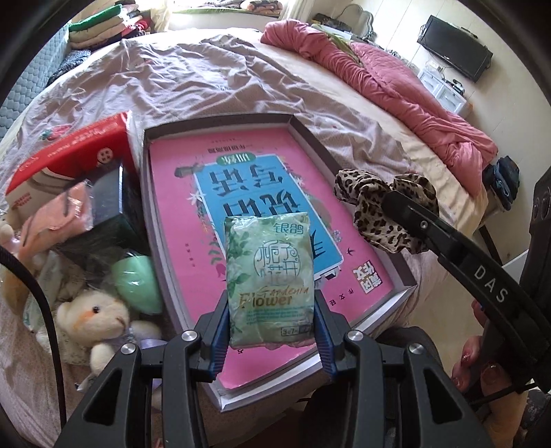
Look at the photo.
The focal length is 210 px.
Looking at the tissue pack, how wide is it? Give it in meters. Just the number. 0.044
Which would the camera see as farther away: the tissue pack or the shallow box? shallow box
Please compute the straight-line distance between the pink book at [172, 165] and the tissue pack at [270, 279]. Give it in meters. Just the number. 0.197
